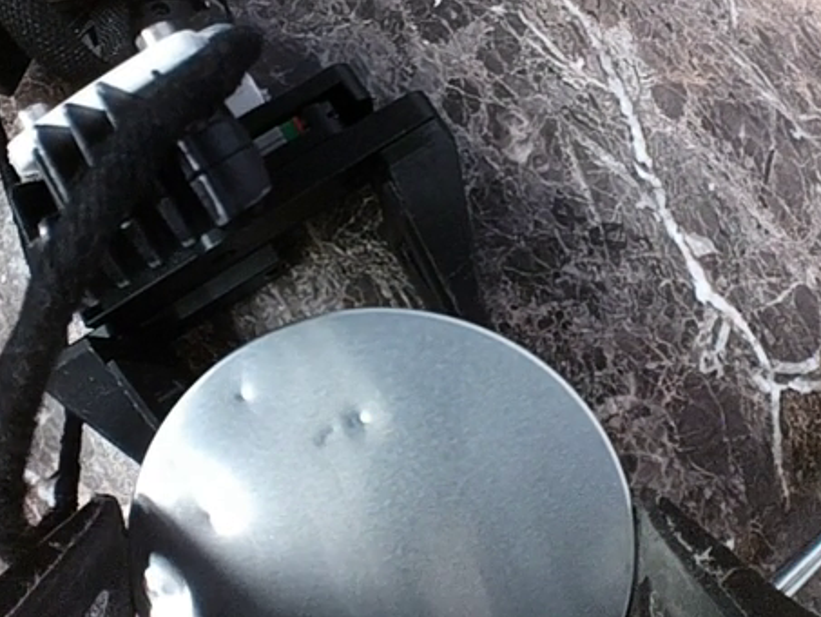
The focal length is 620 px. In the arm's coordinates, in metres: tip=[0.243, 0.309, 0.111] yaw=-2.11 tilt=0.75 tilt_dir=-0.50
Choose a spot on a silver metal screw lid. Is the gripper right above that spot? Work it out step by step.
Silver metal screw lid: at (392, 514)
Going straight down, the gripper lands at: (376, 538)
Offset right in the picture ~ 0.003 m
Offset up in the picture ~ 0.005 m
Picture right, in the arm's axes = (cos(yaw), sin(yaw)) = (cos(-2.11), sin(-2.11)) = (-0.513, -0.858)
Picture up, in the arm's axes = (-sin(yaw), cos(yaw)) = (0.858, -0.513)
Move = offset right * picture right + offset up * picture up = 0.003 * (-0.513, -0.858) + 0.005 * (0.858, -0.513) = (0.003, -0.005) m
Goal = tip + move = (0.243, 0.309) + (0.003, -0.005) = (0.246, 0.304) m
Length of the move = sqrt(0.003**2 + (-0.005)**2) = 0.006 m
Lined up (within 0.02 m)? 0.006 < 0.02, so yes
